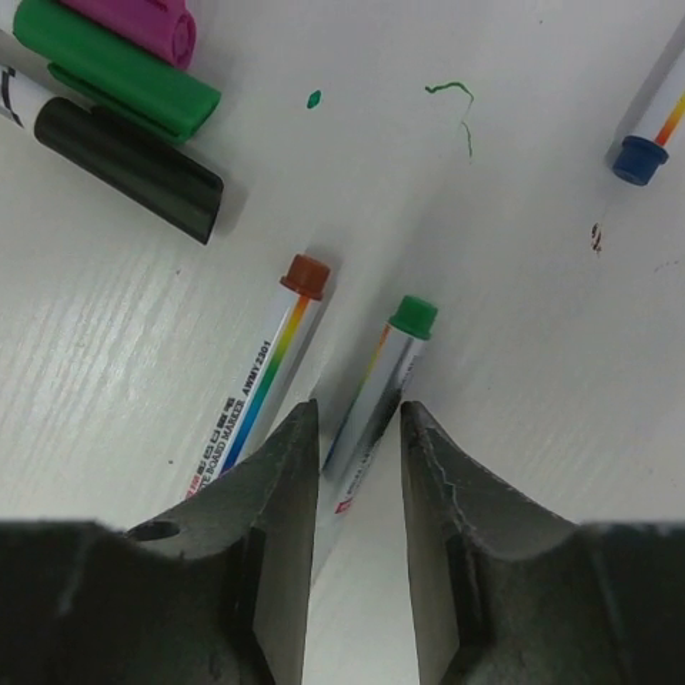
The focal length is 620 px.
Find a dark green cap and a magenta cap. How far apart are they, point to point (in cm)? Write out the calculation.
Dark green cap: at (102, 64), depth: about 12.4 cm
Magenta cap: at (151, 34), depth: about 12.4 cm
Gap across the image: about 1.2 cm
Depth gap = 12.4 - 12.4 = 0.0 cm
Distance = sqrt(gap across the image^2 + depth gap^2) = sqrt(1.2^2 + 0.0^2) = 1.2 cm
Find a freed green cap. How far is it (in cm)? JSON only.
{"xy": [411, 320], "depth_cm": 14.4}
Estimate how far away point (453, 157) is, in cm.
14.1
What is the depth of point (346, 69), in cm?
13.6
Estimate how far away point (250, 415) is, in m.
0.143
